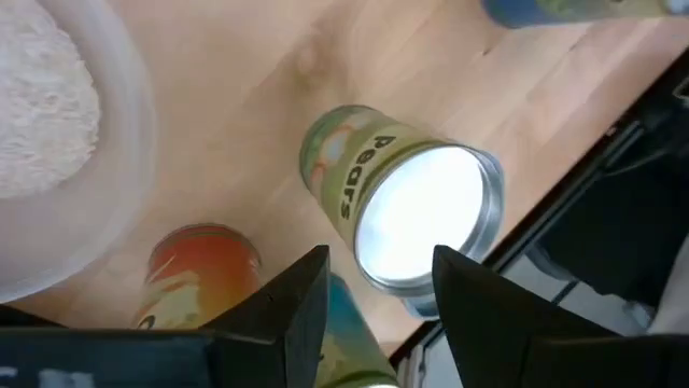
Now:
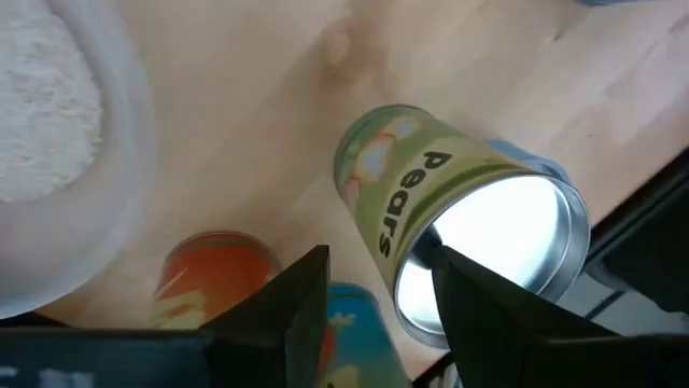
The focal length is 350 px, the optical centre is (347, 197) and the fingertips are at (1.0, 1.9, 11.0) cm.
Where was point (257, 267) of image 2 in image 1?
[240, 253]
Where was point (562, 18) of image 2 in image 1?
[488, 37]
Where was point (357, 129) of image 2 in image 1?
[320, 125]
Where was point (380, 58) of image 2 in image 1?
[342, 68]
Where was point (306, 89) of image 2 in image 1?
[279, 95]
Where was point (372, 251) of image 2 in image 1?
[335, 224]
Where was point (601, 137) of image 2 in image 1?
[527, 135]
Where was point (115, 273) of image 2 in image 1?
[102, 269]
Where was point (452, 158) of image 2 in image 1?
[395, 139]
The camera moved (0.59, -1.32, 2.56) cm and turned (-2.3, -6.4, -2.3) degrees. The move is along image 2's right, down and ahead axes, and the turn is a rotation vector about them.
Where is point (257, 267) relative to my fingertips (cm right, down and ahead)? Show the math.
In image 1: (240, 253)
Lens distortion: small
Without the rotation = (240, 253) rotated by (2.3, 6.4, 2.3) degrees = (280, 234)
Shift in y = 234 - 267 = -33 px
Pixels from centre = 234 - 197 = 37 px
Depth = (focal length * move down - pixels from centre * move ahead) / shift = (350 * (-1.32) - 37 * 2.56) / (-33) = (-462 - 94.72) / (-33) = -556.72 / (-33) = 16.9 cm
Right of the camera = (x - centre x) * depth / focal length = (257 - 347) * 16.9 / 350 = -4.3 cm
Down from the camera = (y - centre y) * depth / focal length = (267 - 197) * 16.9 / 350 = 3.4 cm
Offset = (right, down, depth) - fingertips = (-4.3, 3.4, 16.9) - (1.0, 1.9, 11.0) = (-5.3, 1.5, 5.9) cm
If I closed now, would that point be between the fingertips? no
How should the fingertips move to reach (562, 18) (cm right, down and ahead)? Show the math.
In image 1: (488, 37)
Lens distortion: small
Without the rotation = (488, 37) rotated by (2.3, 6.4, 2.3) degrees = (546, 17)
Shift in x = 546 - 562 = -16 px
Pixels from centre = 546 - 347 = 199 px
Depth = (focal length * move right - pixels from centre * move ahead) / shift = (350 * 0.59 - 199 * 2.56) / (-16) = (206.5 - 509.44) / (-16) = -302.94 / (-16) = 18.9 cm
Right of the camera: about 11.8 cm
Down from the camera: about -9.8 cm
Offset = (right, down, depth) - fingertips = (11.8, -9.8, 18.9) - (1.0, 1.9, 11.0) = (10.8, -11.7, 7.9) cm
If I closed now, would that point be between the fingertips? no
